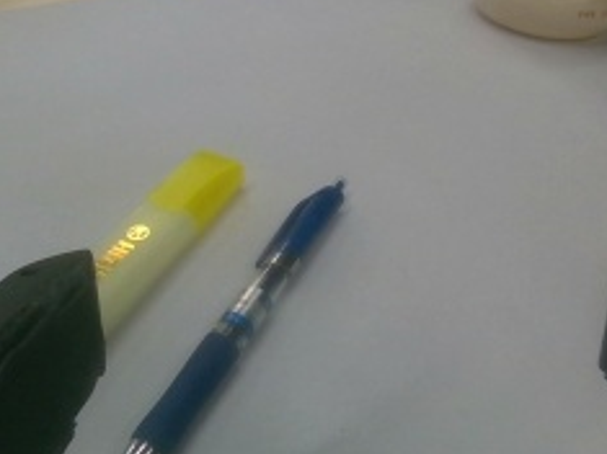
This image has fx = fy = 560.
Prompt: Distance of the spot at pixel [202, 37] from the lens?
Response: 35.0cm

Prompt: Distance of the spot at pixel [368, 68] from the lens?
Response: 33.2cm

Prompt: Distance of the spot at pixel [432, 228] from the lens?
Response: 22.8cm

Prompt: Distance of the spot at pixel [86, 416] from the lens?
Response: 15.7cm

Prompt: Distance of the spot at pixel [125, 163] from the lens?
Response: 24.7cm

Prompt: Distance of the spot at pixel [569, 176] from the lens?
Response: 26.2cm

